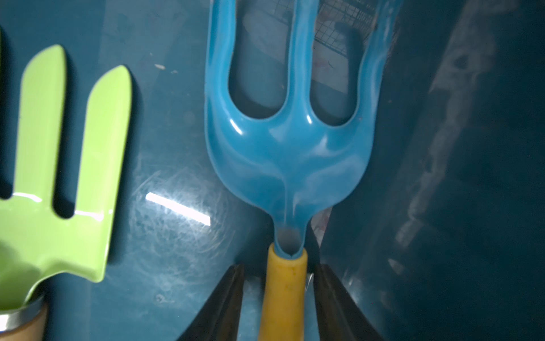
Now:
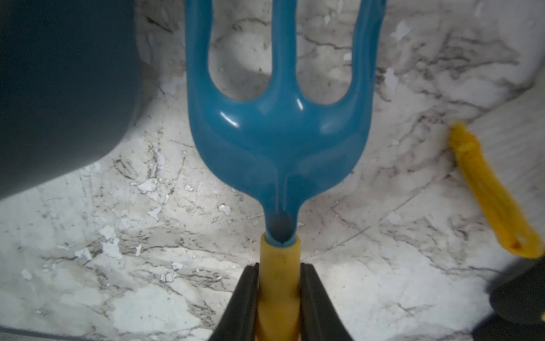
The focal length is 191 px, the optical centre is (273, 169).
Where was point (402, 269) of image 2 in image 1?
out of view
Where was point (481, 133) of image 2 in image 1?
out of view
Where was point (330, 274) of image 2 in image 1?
out of view
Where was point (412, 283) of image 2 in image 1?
out of view
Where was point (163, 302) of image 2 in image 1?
out of view
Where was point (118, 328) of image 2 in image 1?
out of view
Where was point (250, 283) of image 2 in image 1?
on the gripper
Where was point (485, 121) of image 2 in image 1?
out of view
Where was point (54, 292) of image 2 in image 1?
out of view
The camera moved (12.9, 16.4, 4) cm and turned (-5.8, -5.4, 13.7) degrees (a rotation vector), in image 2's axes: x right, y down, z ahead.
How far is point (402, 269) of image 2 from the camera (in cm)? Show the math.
In image 1: out of view, so can't triangulate
Depth by eye: about 12.0 cm
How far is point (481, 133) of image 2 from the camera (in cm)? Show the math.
In image 1: out of view, so can't triangulate
Depth by eye: about 9.1 cm
